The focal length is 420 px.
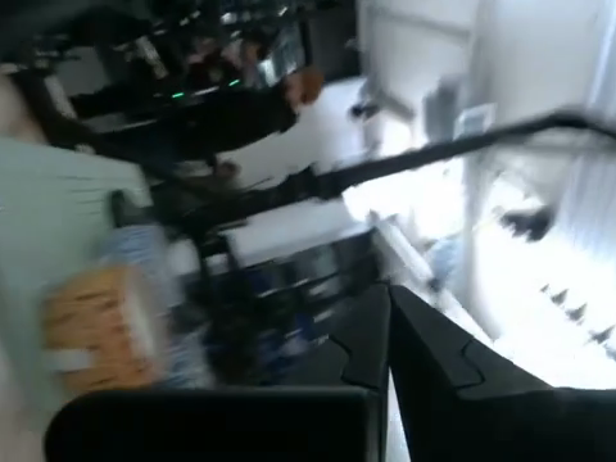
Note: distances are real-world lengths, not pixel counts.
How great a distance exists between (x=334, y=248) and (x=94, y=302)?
387.4 centimetres

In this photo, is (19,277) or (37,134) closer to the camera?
(19,277)

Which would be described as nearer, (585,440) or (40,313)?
(585,440)

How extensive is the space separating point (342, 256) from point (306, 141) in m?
1.152

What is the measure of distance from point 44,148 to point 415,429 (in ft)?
0.975

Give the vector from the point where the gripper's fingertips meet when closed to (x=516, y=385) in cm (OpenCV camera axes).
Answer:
(0.7, 0.1, -5.4)

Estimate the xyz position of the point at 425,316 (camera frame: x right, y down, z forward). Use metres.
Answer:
(0.024, 0.017, 0.082)

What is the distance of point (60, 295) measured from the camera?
0.229 meters

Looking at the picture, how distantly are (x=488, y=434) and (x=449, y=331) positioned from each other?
3.0cm

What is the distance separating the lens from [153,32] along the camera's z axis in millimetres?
519

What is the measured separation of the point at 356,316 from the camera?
84 millimetres

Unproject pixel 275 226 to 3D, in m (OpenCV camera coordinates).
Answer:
(-0.298, -0.042, 4.007)

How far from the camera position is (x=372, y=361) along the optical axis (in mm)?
65

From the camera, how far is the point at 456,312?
332.8cm

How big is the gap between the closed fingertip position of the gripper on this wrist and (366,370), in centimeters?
4.7

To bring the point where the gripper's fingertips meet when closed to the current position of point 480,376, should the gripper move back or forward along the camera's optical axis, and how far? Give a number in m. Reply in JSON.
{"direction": "back", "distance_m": 0.050}

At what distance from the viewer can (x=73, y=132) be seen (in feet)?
2.441

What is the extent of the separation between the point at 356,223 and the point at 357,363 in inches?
162.40

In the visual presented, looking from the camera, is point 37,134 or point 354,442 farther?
point 37,134

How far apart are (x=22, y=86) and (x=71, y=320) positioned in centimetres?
62.7

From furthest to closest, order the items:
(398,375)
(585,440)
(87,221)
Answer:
1. (87,221)
2. (398,375)
3. (585,440)

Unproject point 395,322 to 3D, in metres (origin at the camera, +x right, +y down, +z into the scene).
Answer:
(0.018, 0.019, 0.085)

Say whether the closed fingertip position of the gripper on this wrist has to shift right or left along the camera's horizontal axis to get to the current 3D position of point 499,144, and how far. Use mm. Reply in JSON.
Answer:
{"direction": "right", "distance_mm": 329}

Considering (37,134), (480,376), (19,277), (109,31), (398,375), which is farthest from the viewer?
(37,134)

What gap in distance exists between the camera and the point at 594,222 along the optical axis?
76.64 inches

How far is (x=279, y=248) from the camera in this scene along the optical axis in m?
4.007

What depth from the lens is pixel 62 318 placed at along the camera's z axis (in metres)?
0.224
